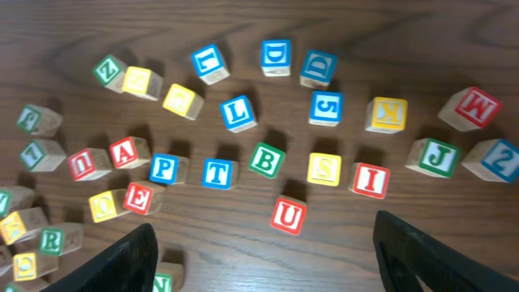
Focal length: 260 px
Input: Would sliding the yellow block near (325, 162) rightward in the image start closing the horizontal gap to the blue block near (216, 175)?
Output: No
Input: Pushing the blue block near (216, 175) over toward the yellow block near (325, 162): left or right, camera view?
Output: Right
